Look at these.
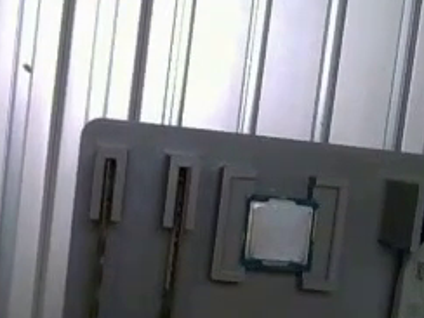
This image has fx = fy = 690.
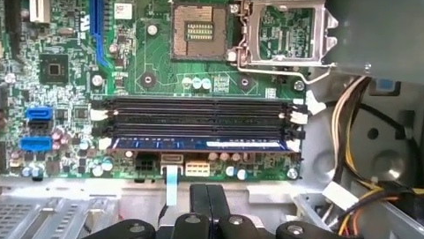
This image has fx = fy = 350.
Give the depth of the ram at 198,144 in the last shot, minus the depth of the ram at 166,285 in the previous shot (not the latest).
-3.7 inches
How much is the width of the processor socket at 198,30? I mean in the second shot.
Roughly 1.6 inches
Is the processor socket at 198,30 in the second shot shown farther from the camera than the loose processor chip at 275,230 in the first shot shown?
Nope
